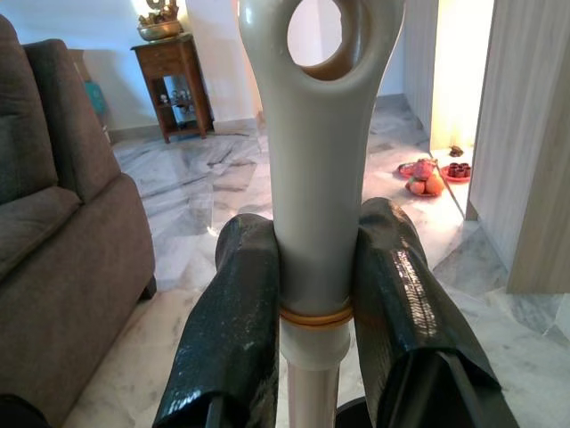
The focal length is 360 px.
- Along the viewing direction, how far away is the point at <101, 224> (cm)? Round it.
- 95 cm
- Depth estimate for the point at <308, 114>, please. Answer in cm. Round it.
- 7 cm
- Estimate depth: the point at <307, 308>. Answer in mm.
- 88 mm
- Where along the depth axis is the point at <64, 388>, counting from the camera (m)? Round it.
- 0.84 m
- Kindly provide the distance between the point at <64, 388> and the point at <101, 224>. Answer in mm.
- 391 mm
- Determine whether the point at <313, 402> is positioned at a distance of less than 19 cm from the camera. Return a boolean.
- true
